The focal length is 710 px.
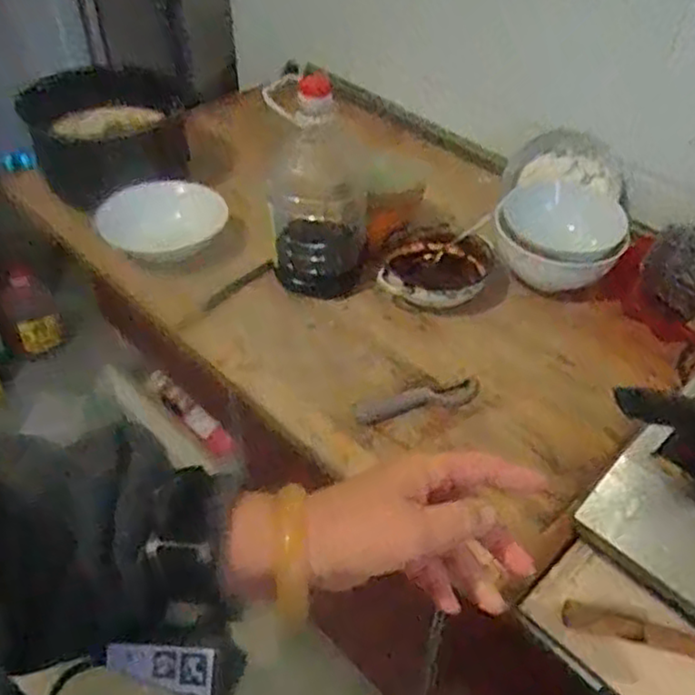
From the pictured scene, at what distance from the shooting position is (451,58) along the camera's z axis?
1.06 m

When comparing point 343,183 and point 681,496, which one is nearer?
point 681,496

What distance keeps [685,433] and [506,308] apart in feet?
1.10

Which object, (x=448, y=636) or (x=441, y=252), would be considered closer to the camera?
(x=441, y=252)

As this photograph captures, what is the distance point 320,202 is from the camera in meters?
0.91

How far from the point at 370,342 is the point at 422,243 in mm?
188

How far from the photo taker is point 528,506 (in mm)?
708

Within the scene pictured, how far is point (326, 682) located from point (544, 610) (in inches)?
33.22

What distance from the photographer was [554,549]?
2.300 ft

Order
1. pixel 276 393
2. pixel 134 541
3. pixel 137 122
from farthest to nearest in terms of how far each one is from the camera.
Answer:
1. pixel 137 122
2. pixel 276 393
3. pixel 134 541

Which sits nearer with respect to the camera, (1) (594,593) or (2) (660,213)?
(1) (594,593)

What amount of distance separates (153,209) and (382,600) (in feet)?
2.72

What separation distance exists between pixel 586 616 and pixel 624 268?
515 millimetres

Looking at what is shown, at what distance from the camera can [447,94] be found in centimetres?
112.8

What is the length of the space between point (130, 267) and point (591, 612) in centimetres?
74.6

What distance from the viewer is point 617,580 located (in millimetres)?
668

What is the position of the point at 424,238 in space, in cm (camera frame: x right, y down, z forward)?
(11.0, -15.4, 100.0)

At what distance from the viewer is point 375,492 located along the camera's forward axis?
1.222 feet

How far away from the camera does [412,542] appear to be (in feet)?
1.22

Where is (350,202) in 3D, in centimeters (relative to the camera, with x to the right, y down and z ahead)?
(0.4, -19.0, 93.0)

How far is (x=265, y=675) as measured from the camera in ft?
4.47

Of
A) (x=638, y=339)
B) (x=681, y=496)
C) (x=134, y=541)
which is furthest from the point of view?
(x=638, y=339)

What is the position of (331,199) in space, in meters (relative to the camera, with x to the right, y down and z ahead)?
(-0.021, -0.191, 0.918)
